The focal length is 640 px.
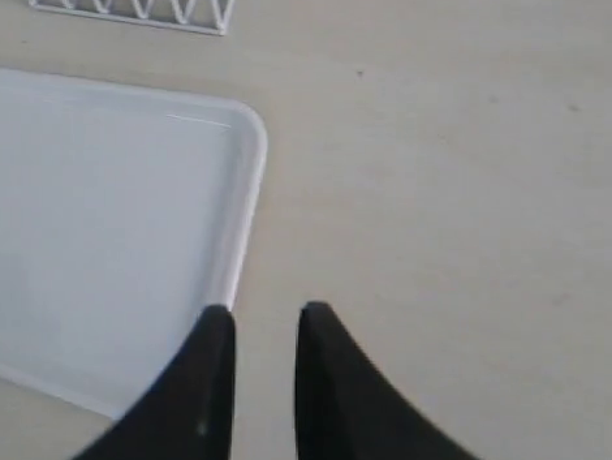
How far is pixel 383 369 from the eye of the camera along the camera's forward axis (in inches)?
13.49

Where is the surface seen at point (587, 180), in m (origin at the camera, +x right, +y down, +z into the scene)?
(0.142, -0.026, 0.335)

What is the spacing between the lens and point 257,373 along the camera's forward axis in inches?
14.14

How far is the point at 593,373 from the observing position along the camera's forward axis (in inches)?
12.50

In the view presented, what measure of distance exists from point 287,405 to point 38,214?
203 mm

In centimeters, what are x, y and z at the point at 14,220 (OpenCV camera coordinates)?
(-19.2, -0.6, 41.5)

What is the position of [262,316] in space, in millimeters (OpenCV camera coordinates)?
(-25, 48, 365)

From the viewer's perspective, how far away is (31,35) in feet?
1.489

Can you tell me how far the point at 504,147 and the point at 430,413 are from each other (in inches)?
5.63

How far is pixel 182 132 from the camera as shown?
399mm

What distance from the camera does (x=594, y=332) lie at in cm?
32.1

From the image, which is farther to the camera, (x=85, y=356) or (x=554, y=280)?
(x=85, y=356)

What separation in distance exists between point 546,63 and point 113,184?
26.4 centimetres

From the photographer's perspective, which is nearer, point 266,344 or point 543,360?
point 543,360

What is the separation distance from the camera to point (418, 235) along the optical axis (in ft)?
1.155

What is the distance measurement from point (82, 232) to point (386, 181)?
0.193m

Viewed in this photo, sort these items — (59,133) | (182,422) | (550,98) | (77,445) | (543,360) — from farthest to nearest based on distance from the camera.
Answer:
(59,133), (77,445), (550,98), (543,360), (182,422)

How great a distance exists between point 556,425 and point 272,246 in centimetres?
16.7

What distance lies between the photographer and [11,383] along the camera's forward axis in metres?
0.398

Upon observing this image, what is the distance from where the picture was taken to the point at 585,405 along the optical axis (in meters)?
0.316

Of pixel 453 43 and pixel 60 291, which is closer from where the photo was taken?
pixel 453 43

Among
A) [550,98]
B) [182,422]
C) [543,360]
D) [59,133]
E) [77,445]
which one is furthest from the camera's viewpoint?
[59,133]
